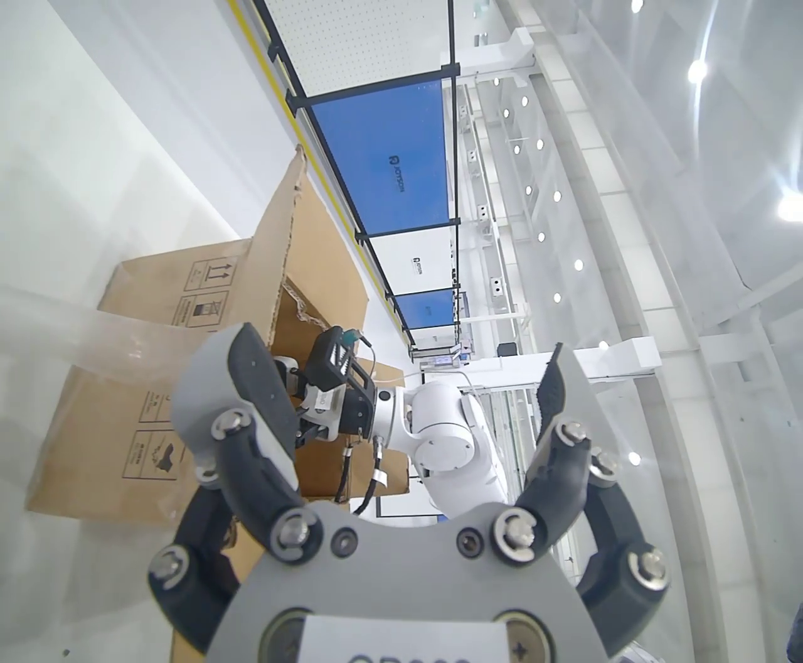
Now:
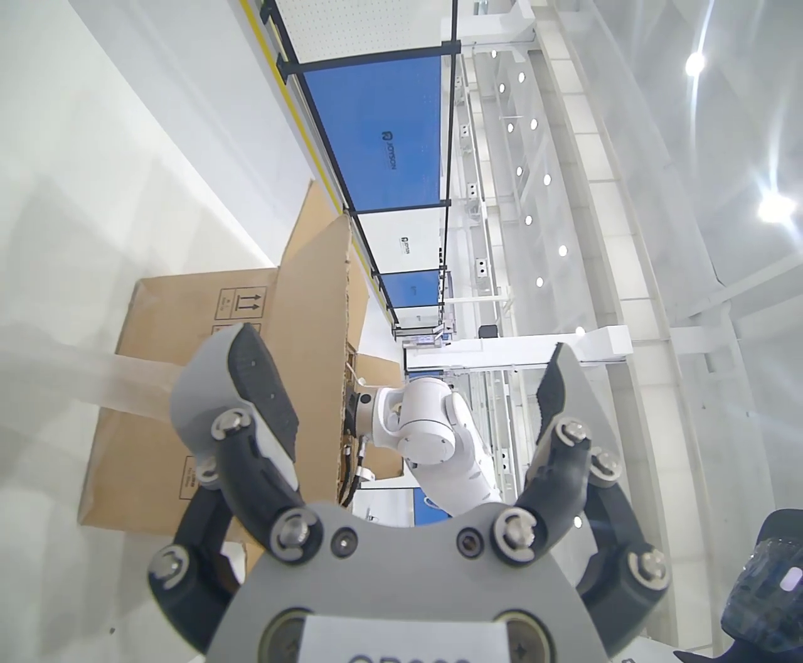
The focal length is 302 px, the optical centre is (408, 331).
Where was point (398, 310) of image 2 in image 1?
[413, 331]
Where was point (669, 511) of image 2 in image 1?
[713, 534]
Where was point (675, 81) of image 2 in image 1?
[678, 90]
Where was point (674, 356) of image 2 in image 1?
[706, 367]
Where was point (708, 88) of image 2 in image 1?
[713, 93]
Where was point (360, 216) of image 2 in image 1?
[372, 239]
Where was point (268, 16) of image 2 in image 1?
[275, 54]
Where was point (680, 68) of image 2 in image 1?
[682, 76]
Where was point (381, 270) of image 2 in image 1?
[395, 292]
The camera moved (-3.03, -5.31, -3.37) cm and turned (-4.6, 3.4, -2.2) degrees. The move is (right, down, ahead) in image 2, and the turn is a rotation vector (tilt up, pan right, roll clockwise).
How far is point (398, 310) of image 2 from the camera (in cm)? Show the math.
Same point in image 1: (413, 331)
Lens distortion: small
Corrected for the turn = (413, 331) rotated by (4.6, -3.4, 2.2) degrees = (396, 307)
Shift in y = 307 - 310 = -3 px, too small to triangulate
Depth: about 535.9 cm
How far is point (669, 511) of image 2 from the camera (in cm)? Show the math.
Same point in image 1: (713, 534)
Lens distortion: too large to triangulate
Depth: about 392.4 cm
